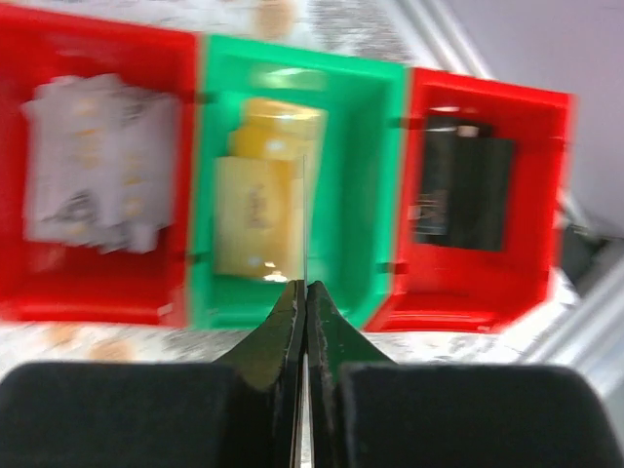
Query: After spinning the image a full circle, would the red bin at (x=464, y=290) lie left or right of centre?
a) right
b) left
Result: a)
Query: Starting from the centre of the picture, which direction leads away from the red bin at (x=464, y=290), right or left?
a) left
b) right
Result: a)
